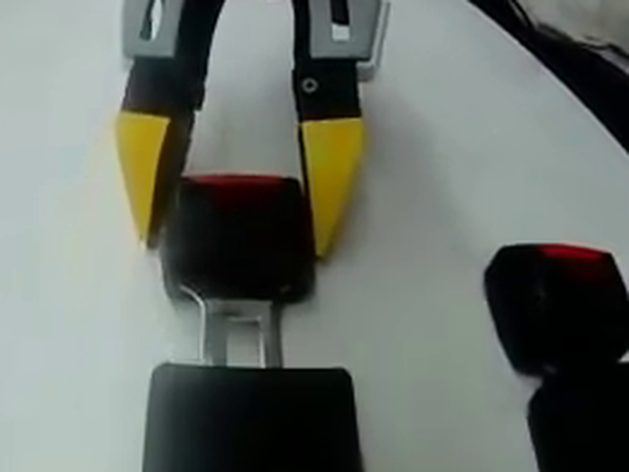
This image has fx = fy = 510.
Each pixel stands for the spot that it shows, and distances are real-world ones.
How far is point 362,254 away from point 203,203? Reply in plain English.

It comes to 6.5cm.

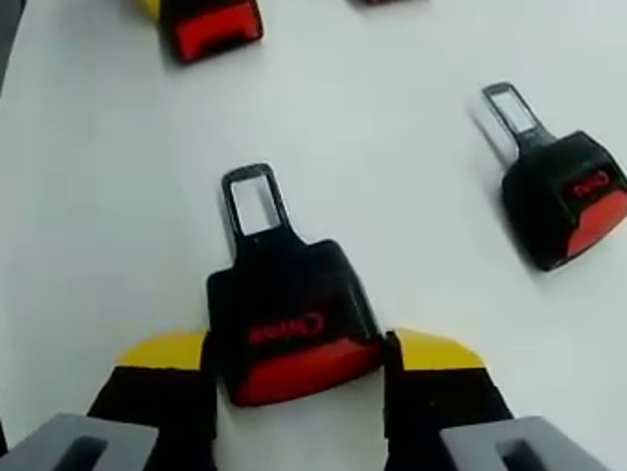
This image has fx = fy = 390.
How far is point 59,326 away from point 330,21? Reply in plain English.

It comes to 21.4cm.

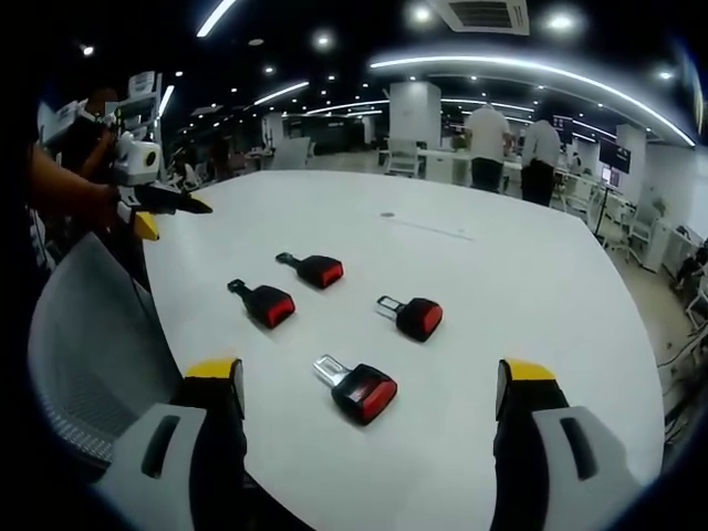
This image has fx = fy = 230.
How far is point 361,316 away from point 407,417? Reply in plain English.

It comes to 15.8cm.

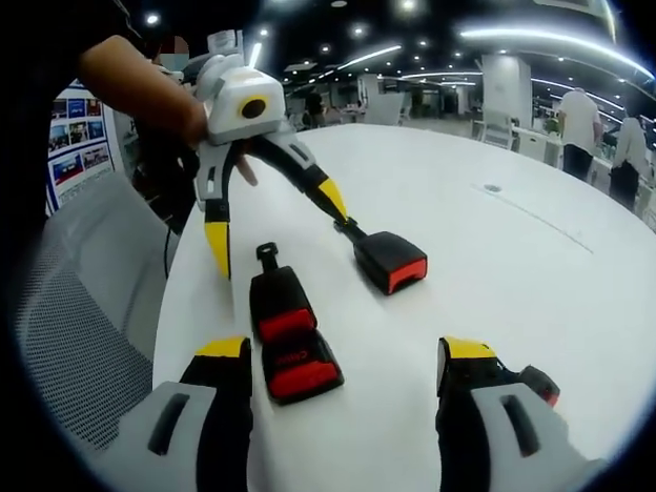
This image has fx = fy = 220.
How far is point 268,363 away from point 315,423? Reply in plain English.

It comes to 5.4cm.

